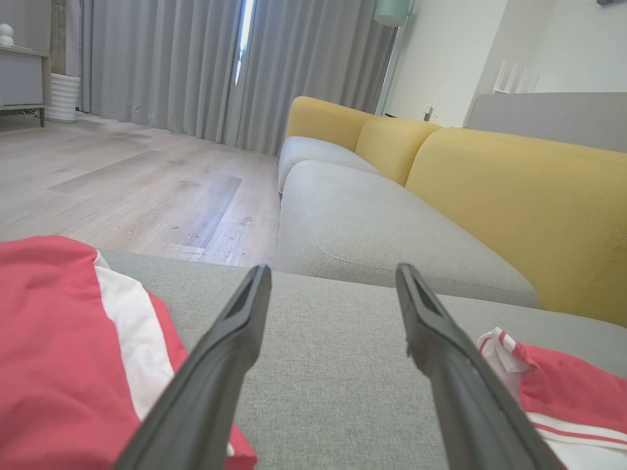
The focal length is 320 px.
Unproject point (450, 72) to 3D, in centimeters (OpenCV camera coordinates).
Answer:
(89.1, -105.8, 205.3)

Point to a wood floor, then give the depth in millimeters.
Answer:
[77,182], 1543 millimeters

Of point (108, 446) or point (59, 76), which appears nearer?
point (108, 446)

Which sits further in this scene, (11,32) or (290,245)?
(11,32)

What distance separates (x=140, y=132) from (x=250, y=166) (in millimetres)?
1139

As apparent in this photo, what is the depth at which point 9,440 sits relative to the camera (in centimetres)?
13.0

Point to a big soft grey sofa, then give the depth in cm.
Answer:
[371, 222], 74.6 cm

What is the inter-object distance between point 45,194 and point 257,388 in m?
1.562

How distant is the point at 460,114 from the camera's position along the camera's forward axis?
1822mm

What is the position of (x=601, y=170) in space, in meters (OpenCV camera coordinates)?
(0.656, -0.148, 0.677)

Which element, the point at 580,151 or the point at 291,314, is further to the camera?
the point at 580,151

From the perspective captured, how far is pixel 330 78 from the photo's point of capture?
3.390m

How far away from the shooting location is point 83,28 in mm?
2993

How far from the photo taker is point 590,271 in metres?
0.643

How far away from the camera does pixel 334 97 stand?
3.459m

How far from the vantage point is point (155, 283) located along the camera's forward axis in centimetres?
32.9

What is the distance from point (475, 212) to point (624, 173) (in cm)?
44.1

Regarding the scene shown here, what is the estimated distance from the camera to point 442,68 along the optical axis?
2157mm

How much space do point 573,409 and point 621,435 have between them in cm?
3.7
